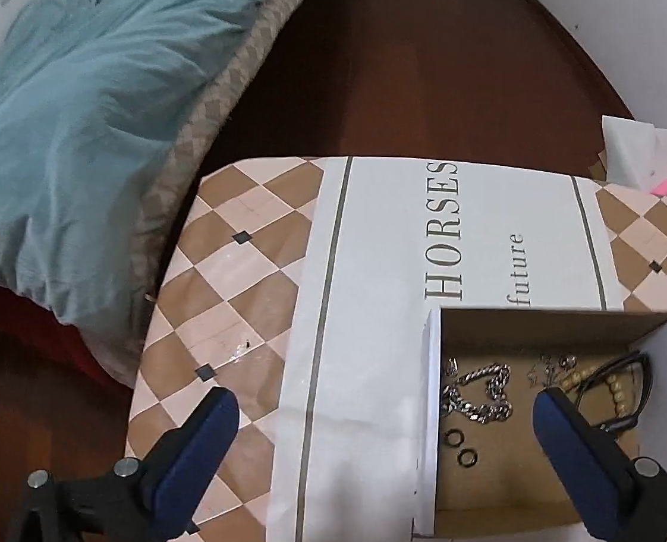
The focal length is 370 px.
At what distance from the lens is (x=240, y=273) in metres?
0.293

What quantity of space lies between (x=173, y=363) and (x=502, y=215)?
0.298 m

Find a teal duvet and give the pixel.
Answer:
(54,118)

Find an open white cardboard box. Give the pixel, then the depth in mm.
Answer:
[430,386], 165 mm

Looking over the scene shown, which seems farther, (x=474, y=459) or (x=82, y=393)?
(x=82, y=393)

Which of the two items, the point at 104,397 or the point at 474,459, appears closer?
the point at 474,459

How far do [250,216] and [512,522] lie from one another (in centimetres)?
30.4

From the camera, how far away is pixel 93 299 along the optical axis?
0.268 metres

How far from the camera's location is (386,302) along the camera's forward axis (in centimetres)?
26.4

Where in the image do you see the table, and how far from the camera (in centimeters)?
(239, 308), 27.8 centimeters

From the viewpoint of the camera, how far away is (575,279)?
24.9cm

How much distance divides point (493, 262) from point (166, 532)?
0.272 meters

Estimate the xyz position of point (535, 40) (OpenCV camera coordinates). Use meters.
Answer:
(0.880, -1.085, 1.238)

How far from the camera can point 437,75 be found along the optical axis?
1113mm

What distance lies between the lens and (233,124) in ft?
3.602

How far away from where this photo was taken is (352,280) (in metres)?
0.276

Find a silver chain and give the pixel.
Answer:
[480,395]

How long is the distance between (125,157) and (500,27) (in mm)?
1744

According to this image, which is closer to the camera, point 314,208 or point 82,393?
point 314,208

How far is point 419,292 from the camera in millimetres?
264

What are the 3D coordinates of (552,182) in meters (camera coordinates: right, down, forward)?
(0.207, -0.088, 0.297)

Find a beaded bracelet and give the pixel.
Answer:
(616, 392)
